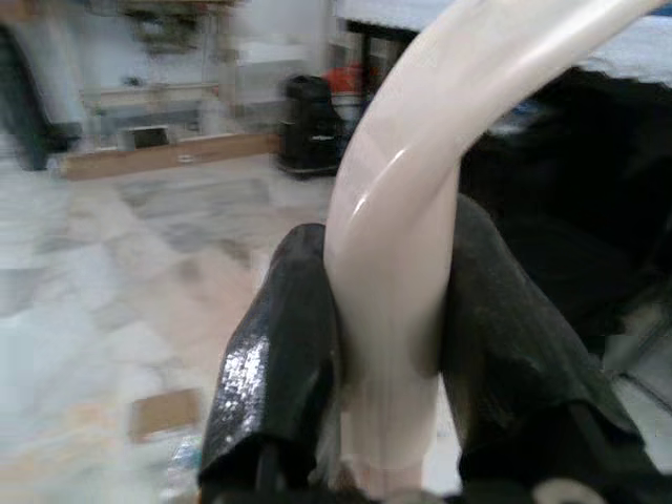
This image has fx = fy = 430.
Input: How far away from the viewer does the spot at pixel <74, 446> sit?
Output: 33.5 in
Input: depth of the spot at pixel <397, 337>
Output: 2.7 in
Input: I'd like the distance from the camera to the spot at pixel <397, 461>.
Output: 3.8 in
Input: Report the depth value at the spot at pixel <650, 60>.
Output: 36.7 in
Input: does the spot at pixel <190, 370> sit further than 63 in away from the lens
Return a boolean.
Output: False
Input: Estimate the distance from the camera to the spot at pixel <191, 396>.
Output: 36.0 in
